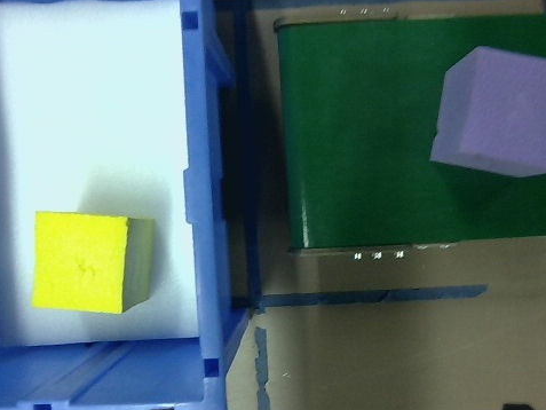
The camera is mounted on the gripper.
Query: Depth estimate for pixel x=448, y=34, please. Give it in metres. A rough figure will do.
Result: The depth is 0.35 m.
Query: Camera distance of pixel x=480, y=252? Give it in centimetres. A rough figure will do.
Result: Roughly 41 cm from the viewpoint.
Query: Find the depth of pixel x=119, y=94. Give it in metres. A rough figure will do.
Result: I'd say 0.40 m.
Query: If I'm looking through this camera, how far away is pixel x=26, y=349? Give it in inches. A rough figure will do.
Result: The camera is 16 in from pixel x=26, y=349.
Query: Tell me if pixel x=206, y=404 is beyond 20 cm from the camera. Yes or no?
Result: yes
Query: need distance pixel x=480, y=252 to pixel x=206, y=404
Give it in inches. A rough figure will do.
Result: 10 in
